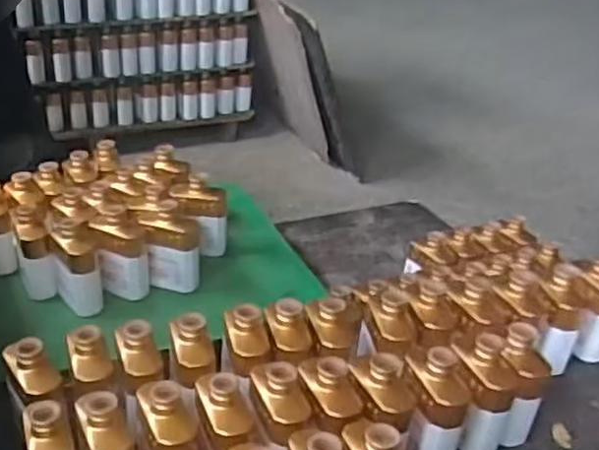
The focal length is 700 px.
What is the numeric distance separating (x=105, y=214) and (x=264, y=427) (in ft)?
1.900

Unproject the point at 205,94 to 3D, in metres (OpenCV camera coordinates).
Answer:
(-0.349, -0.465, 2.556)

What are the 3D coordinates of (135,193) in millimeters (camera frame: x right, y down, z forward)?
(-336, -63, 1404)

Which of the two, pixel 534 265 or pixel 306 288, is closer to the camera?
pixel 306 288

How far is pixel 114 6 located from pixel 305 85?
679 millimetres

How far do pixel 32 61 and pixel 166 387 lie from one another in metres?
1.658

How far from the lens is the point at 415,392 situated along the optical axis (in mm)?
971

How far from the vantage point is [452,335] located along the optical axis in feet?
3.600

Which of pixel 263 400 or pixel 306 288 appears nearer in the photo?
pixel 263 400

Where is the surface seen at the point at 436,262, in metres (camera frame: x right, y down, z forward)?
(0.284, 0.084, 1.562)

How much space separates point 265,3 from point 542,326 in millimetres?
1649

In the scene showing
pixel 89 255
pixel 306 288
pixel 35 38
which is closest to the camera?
pixel 89 255

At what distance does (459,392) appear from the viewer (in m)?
0.965

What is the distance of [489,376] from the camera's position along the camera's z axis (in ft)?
3.248

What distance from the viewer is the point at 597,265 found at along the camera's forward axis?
49.65 inches

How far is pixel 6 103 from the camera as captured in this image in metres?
1.653

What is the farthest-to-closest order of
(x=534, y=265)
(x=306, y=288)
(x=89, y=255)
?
(x=534, y=265) → (x=306, y=288) → (x=89, y=255)

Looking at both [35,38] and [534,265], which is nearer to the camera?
[534,265]

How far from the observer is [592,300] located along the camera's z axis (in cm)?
123.4

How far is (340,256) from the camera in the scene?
183.2 centimetres

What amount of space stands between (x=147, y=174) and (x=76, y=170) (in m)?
0.145

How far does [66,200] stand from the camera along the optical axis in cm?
129.5

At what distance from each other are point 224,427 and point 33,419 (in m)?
0.231
